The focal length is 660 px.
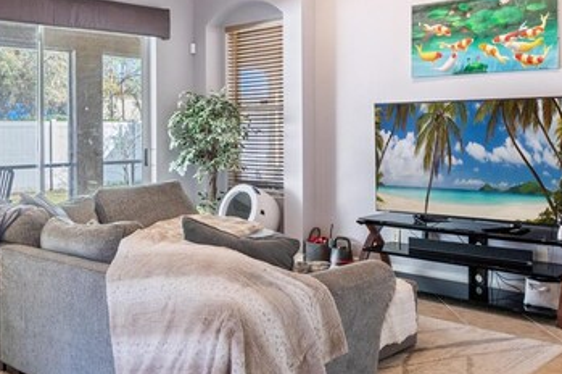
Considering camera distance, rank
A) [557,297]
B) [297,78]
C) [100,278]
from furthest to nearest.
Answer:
[297,78] > [557,297] > [100,278]

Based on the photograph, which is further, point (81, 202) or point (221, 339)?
point (81, 202)

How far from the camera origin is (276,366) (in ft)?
7.45

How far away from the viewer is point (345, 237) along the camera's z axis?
5703mm

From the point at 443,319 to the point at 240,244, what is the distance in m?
2.11

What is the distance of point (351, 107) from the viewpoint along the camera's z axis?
18.6 ft

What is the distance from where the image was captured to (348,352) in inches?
106

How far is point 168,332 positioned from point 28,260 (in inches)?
42.8

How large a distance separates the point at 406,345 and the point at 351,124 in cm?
244

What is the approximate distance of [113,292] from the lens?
8.36ft

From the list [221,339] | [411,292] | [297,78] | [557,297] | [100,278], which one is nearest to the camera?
[221,339]

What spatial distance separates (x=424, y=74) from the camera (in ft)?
16.8

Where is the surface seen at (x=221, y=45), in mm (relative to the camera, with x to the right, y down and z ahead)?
(-626, -1478, 6786)

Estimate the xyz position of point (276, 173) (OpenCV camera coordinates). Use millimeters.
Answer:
(-49, -137, 6392)

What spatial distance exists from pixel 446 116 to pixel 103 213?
2441 mm

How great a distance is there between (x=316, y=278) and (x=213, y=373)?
592 mm

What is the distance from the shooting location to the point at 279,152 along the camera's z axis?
6.32 m

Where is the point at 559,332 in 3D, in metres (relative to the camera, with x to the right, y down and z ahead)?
(1.66, 0.86, 4.05)

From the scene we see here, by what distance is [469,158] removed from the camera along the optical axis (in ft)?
15.0

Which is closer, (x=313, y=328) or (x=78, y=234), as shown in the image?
(x=313, y=328)

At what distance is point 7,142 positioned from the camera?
5481 mm

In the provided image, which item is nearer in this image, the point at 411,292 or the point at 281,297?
the point at 281,297

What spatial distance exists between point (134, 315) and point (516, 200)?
113 inches
